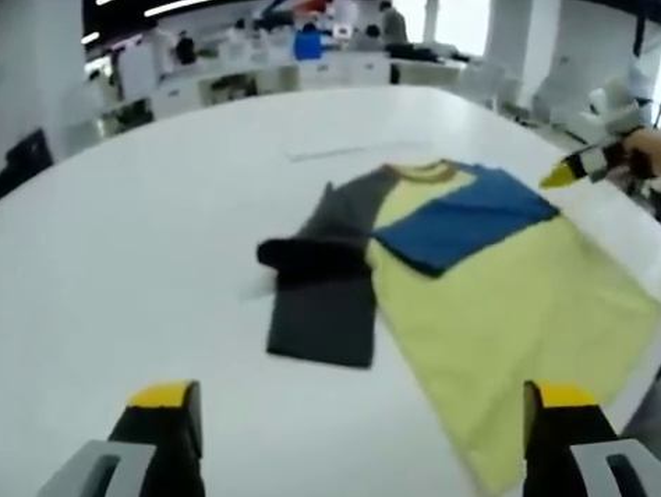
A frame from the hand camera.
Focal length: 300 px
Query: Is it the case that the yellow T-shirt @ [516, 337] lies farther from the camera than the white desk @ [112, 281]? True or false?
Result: False
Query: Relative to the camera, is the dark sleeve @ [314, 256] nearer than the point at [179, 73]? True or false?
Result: True
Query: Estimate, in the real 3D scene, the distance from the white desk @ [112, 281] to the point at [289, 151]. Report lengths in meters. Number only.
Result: 0.372
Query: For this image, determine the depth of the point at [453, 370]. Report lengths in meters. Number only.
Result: 0.204
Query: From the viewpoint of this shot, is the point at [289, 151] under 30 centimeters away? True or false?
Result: False
